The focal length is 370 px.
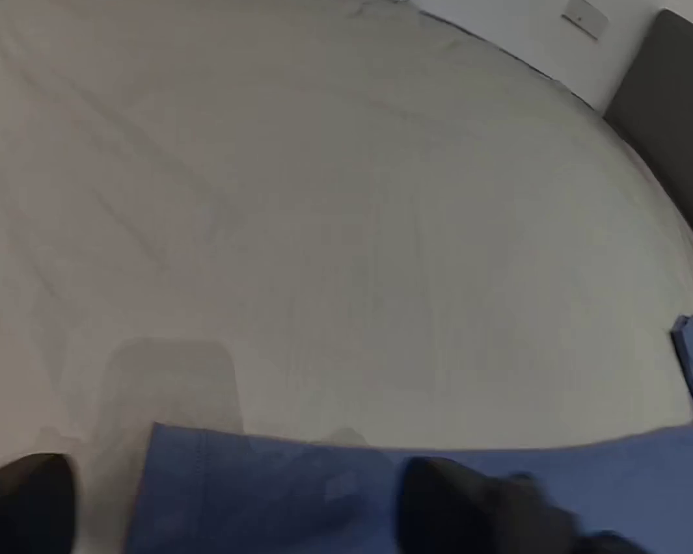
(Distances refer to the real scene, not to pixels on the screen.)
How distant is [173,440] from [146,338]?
0.141 ft

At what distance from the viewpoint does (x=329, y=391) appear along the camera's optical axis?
0.484ft

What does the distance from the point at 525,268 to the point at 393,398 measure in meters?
0.159

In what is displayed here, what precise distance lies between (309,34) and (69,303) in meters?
0.445

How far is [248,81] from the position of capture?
0.923 feet

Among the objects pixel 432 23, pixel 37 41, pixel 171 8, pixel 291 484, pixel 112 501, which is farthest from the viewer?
pixel 432 23

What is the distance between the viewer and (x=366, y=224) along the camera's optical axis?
0.216 meters

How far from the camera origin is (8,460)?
0.079 metres

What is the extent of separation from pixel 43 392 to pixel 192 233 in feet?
0.332

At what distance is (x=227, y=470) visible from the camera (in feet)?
0.372

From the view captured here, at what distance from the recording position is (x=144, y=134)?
0.659 feet

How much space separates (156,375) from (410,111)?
1.078ft

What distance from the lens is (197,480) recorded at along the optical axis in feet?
0.350

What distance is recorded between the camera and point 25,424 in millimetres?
89

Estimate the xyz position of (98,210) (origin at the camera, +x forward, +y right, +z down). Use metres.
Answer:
(0.155, -0.122, -0.036)

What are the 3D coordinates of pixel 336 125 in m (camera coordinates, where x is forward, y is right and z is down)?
(0.277, -0.003, -0.118)

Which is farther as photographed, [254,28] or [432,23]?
[432,23]

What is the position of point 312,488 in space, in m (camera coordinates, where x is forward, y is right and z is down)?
(0.122, -0.008, 0.077)

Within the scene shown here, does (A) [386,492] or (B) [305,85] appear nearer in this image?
(A) [386,492]

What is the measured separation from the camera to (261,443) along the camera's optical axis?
0.124 metres

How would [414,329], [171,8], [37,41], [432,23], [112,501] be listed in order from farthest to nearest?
[432,23] → [171,8] → [37,41] → [414,329] → [112,501]

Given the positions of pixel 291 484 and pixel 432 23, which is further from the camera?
pixel 432 23

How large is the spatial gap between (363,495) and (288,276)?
0.102 m
